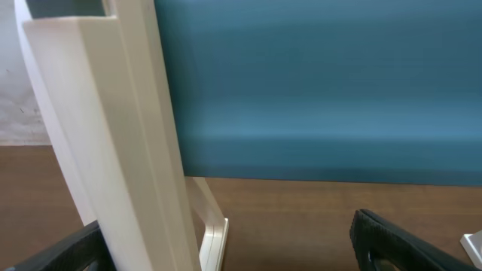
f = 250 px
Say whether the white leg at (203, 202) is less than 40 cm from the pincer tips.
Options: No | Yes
Yes
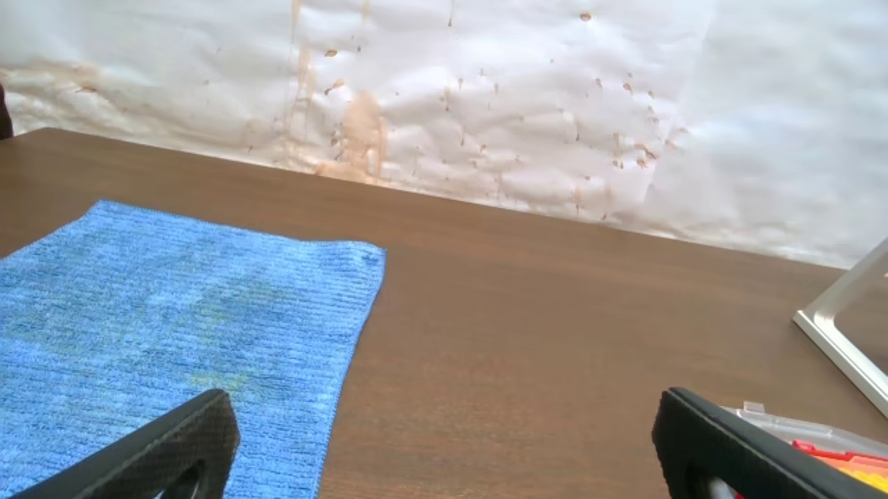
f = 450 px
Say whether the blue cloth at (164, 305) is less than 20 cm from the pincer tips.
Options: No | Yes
No
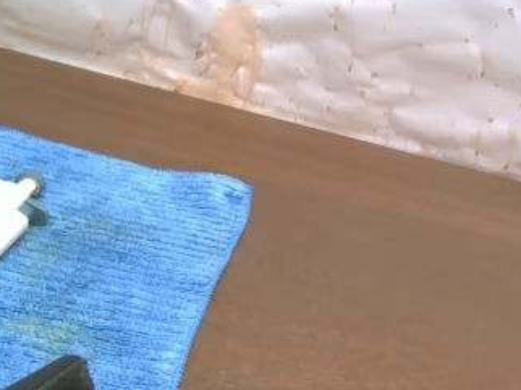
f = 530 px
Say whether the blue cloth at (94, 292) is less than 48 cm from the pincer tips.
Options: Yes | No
Yes
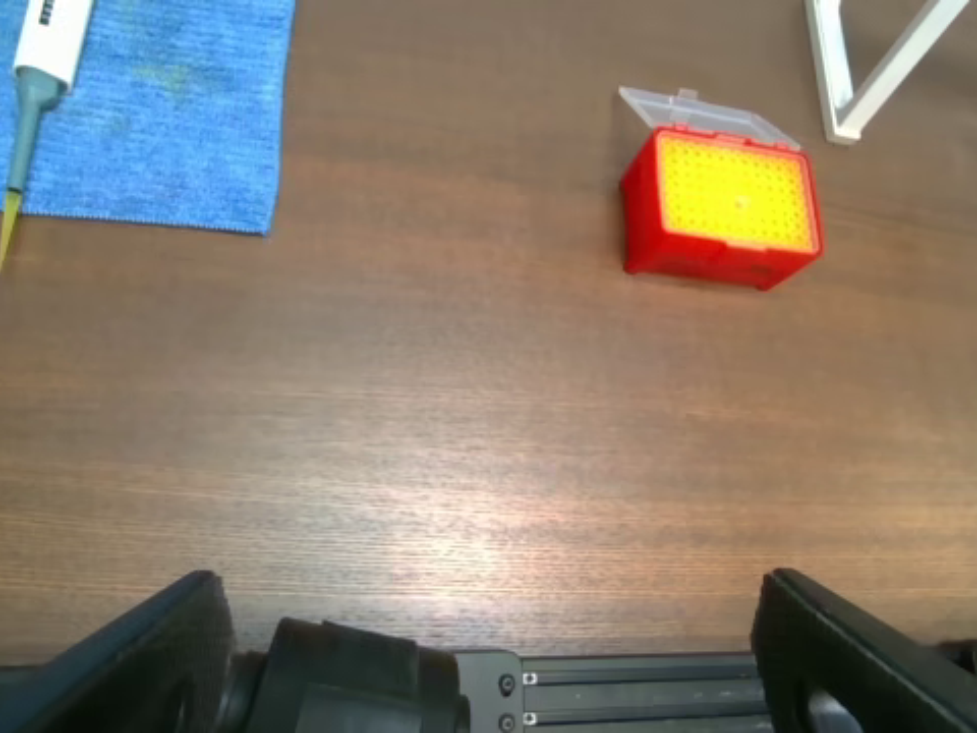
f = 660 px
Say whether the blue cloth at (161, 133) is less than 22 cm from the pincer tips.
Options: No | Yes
No
